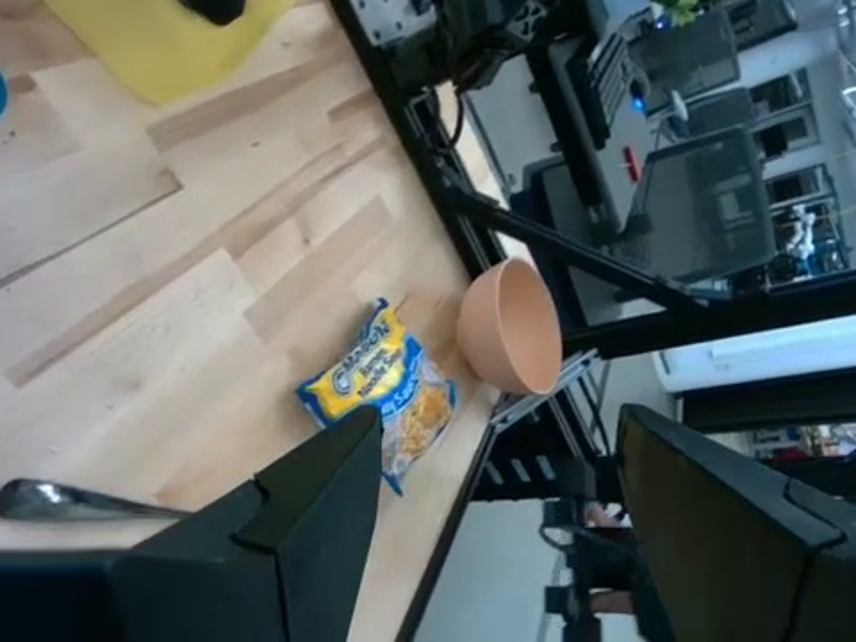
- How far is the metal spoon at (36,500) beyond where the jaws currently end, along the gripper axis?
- around 12.9 cm
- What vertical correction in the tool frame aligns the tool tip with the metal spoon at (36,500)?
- down 11.4 cm
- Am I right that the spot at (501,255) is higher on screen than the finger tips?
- yes
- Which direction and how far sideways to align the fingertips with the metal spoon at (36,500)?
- left 20.7 cm
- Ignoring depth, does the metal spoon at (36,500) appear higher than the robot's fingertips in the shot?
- no
